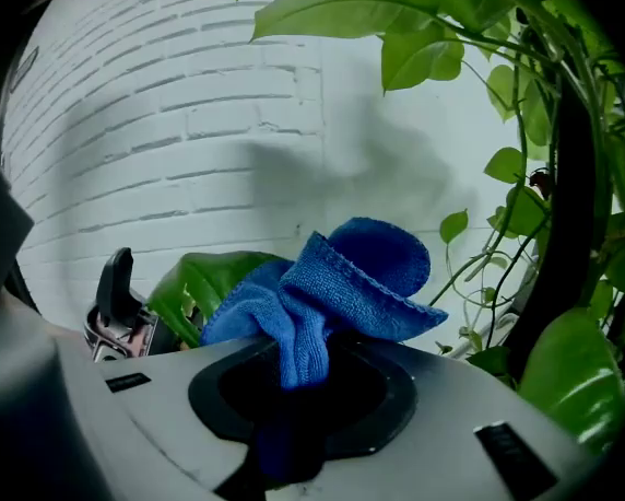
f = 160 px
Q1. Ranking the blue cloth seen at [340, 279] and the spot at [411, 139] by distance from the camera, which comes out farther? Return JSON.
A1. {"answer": "spot at [411, 139]"}

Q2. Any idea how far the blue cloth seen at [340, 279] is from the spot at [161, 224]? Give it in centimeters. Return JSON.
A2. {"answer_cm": 36.7}

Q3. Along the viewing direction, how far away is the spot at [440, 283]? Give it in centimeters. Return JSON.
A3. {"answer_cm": 52.6}

